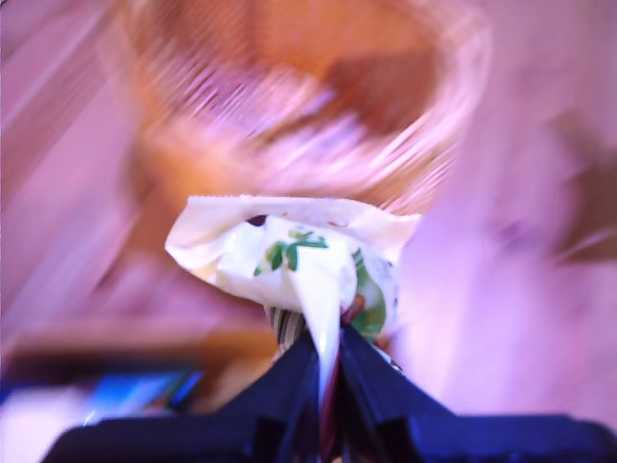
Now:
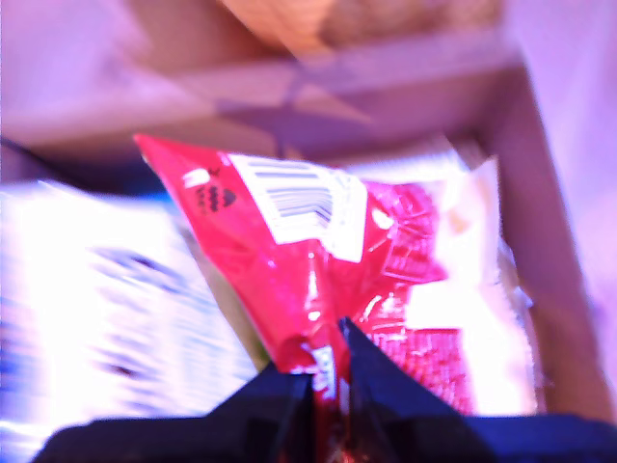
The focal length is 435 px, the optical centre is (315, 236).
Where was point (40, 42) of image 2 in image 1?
[72, 243]
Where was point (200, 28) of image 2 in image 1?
hidden
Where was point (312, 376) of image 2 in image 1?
moved
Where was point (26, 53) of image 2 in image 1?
[59, 251]
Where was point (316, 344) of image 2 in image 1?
moved
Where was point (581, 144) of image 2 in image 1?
[480, 325]
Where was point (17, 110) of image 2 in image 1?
[50, 300]
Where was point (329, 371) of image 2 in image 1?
moved
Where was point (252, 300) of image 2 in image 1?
out of view
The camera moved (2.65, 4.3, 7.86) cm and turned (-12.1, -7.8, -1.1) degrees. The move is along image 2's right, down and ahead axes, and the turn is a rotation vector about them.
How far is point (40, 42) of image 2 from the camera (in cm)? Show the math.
In image 1: (72, 243)
Lens distortion: small
Corrected for the turn = (72, 243) rotated by (12.1, 7.8, 1.1) degrees = (142, 148)
Parallax in y = 148 - 42 = 106 px
Pixels from centre = 148 - 236 = -88 px
Depth = (focal length * move down - pixels from centre * move ahead) / parallax = (435 * 4.3 - (-88) * 7.86) / 106 = (1870.5 - (-691.68)) / 106 = 2562.18 / 106 = 24.2 cm
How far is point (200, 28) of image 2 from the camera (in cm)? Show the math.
In image 1: hidden, so can't triangulate
Estimated depth: about 23.4 cm
